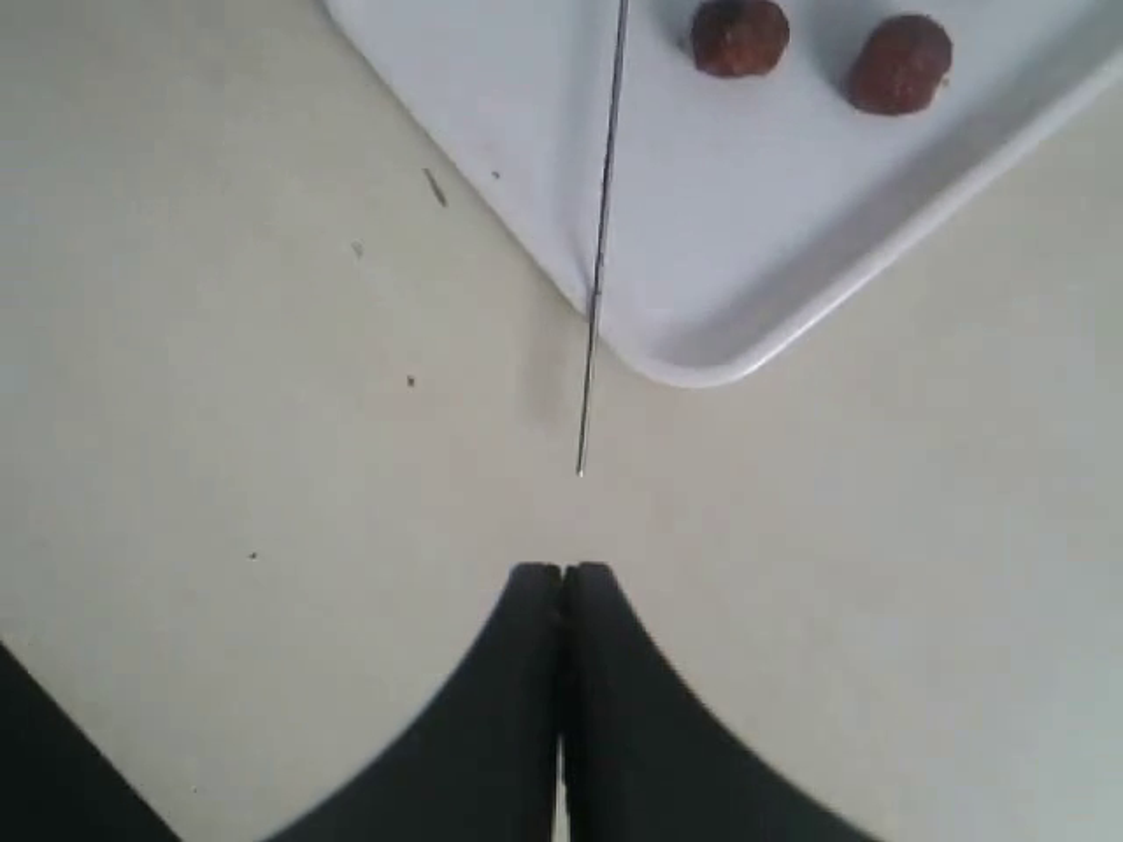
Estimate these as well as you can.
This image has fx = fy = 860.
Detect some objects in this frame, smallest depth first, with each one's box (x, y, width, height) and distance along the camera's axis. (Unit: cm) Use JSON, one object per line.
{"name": "brown round ball", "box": [848, 14, 105, 102], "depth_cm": 23.7}
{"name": "brown round ball", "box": [690, 0, 100, 77], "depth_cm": 24.2}
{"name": "white plastic tray", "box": [326, 0, 797, 386], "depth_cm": 26.3}

